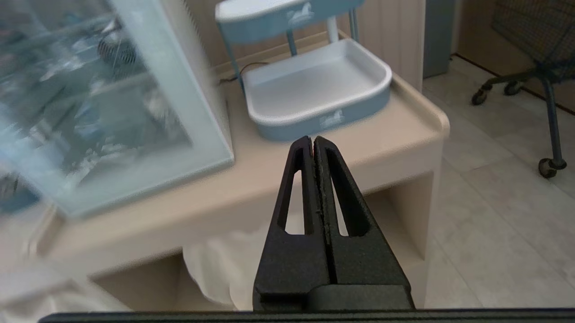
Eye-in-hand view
Depth to the spot at pixel (271, 58), please. Answer: About 103.7 centimeters
What's the distance to the spot at pixel (76, 198) from the camera position? Answer: About 59.6 centimeters
Need depth of the spot at pixel (332, 125) from the camera. Answer: About 64.4 centimeters
From where the camera stands, is the spot at pixel (260, 82) or the spot at pixel (228, 214) closer? Answer: The spot at pixel (228, 214)
